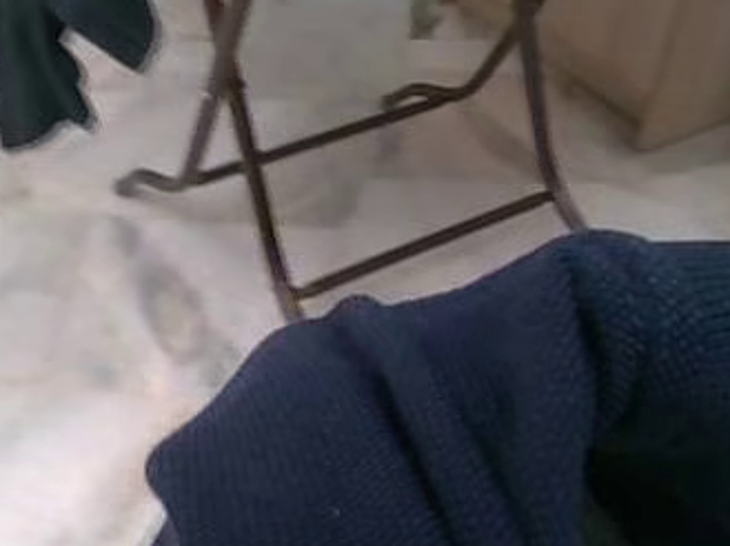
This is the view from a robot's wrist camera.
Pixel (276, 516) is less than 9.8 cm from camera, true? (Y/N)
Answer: Y
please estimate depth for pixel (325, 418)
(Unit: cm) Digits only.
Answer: 6.6
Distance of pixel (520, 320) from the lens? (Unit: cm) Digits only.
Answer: 7.3
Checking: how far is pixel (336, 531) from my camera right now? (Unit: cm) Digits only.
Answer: 5.9
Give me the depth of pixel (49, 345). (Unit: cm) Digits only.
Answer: 106.8
